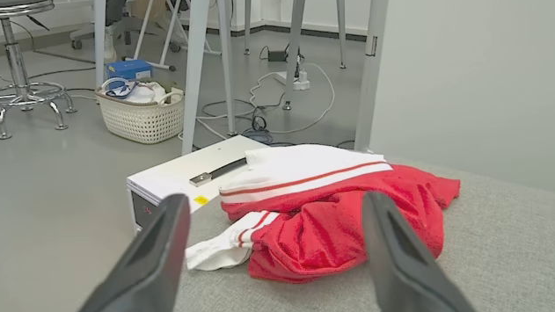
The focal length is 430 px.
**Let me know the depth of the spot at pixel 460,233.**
0.38 m.

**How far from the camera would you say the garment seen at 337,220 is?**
0.31 m.

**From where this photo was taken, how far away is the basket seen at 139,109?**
1.38 m.

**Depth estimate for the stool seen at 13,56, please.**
1.47 m.

